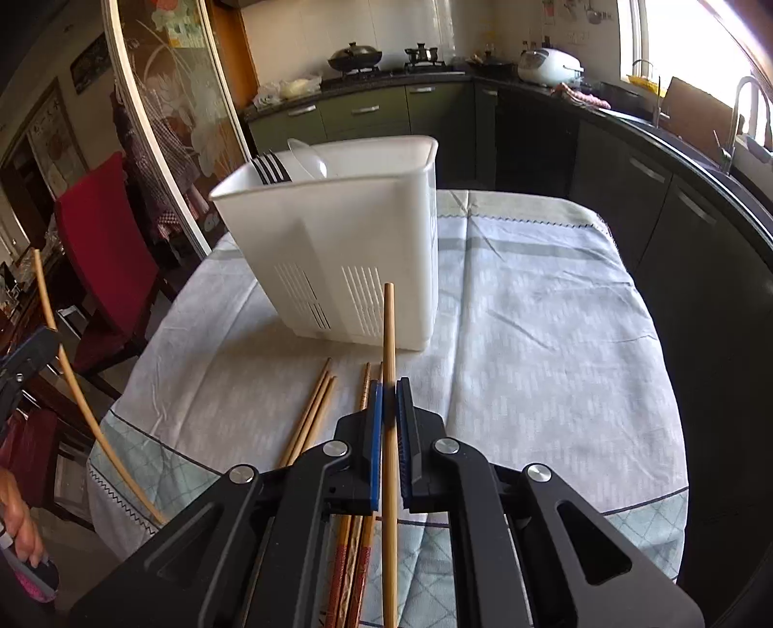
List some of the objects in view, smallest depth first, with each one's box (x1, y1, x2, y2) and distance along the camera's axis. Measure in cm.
1. white plastic basket: [210, 136, 438, 350], 17.6 cm
2. clear plastic spoon: [287, 138, 328, 179], 18.4 cm

